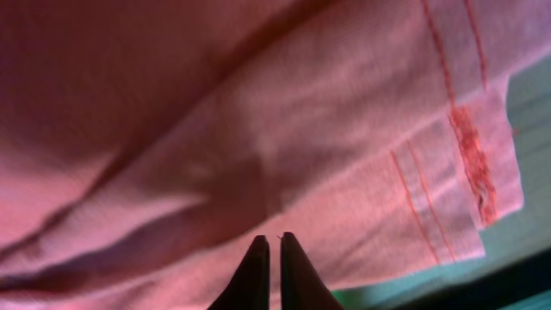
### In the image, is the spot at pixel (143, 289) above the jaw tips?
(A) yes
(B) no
(B)

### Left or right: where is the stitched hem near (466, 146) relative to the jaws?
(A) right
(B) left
(A)

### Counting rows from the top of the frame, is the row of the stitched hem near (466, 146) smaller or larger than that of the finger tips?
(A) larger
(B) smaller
(B)

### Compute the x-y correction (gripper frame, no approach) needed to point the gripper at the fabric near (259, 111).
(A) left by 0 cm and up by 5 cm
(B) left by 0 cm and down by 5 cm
(A)

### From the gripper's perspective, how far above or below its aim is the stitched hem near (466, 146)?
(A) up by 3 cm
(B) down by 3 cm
(A)

